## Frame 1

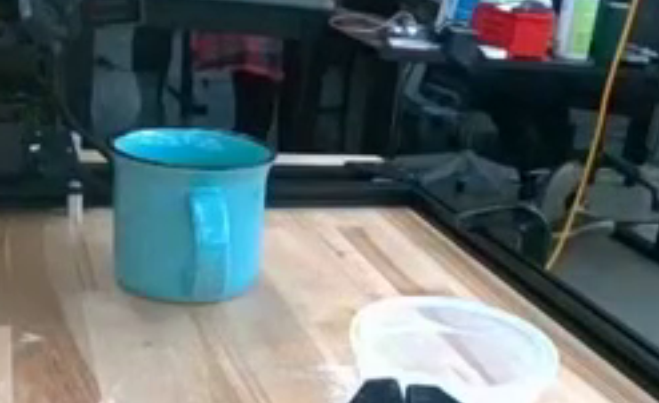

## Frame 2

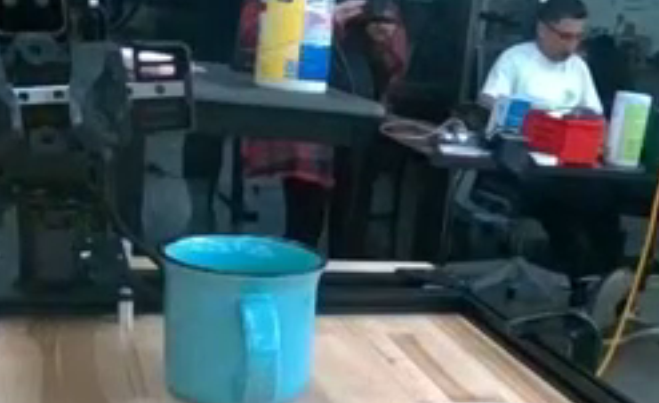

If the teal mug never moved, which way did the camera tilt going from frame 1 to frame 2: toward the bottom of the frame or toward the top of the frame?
toward the top of the frame
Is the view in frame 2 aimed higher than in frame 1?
yes
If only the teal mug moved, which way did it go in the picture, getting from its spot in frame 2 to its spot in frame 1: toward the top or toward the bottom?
toward the top
